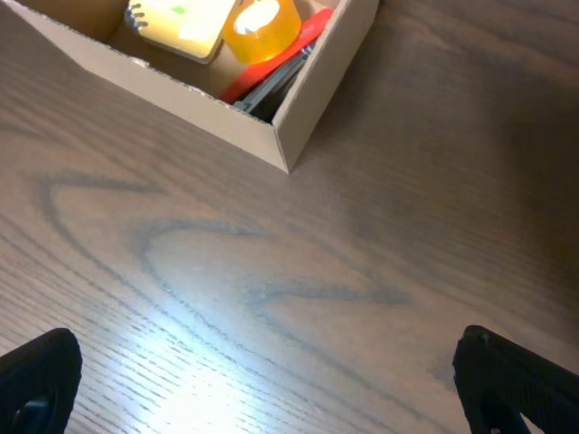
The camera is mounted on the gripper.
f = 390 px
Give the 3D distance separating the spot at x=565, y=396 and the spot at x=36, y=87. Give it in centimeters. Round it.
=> ~38 centimeters
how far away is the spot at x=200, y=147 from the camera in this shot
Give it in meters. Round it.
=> ~0.29 meters
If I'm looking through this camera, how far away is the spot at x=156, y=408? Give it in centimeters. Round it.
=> ~28 centimeters
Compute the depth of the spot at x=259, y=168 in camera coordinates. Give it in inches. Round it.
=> ~11 inches
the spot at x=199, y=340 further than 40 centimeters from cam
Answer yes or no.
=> No
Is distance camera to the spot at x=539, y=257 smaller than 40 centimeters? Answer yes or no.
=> Yes
